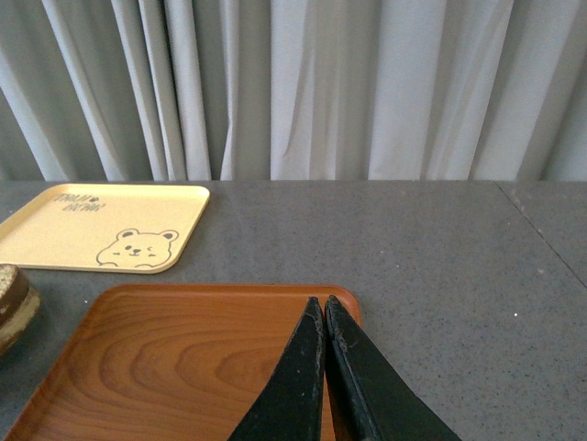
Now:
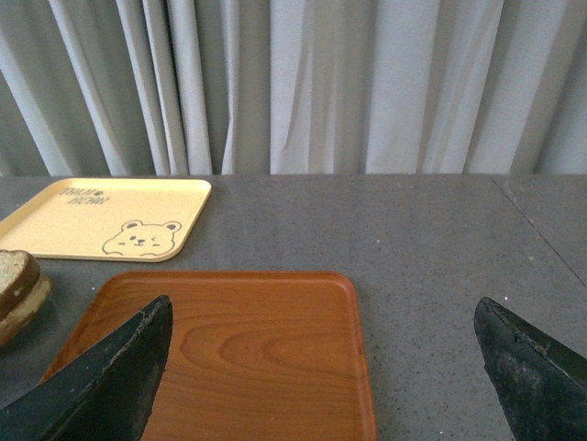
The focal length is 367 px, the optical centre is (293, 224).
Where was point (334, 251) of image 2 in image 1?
[336, 262]
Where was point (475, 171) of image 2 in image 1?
[481, 178]
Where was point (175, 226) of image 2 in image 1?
[172, 235]
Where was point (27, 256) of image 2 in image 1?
[16, 270]
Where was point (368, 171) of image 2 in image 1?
[371, 177]
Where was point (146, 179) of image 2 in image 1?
[143, 185]
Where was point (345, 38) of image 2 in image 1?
[348, 41]
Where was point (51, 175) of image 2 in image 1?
[46, 180]
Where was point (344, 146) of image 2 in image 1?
[346, 152]
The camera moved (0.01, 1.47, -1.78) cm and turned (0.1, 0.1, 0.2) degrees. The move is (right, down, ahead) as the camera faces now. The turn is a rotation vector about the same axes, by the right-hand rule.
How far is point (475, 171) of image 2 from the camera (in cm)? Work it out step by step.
In image 1: (481, 178)
Lens distortion: small
Without the rotation = (481, 178) rotated by (-0.1, -0.1, -0.2) degrees = (480, 178)
Disparity in y = 178 - 171 = 7 px, too small to triangulate
Depth ≈ 69.8 cm
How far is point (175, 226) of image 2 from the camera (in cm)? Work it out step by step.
In image 1: (172, 235)
Lens distortion: small
Without the rotation = (172, 235) rotated by (-0.1, -0.1, -0.2) degrees = (171, 236)
Disparity in y = 236 - 226 = 10 px
Pixels from centre = 236 - 224 = 12 px
Depth = (focal length × move down - pixels from centre × move ahead) / disparity = (367 × 1.47 - 12 × (-1.78)) / 10 = (539.49 - (-21.36)) / 10 = 560.85 / 10 = 56.1 cm
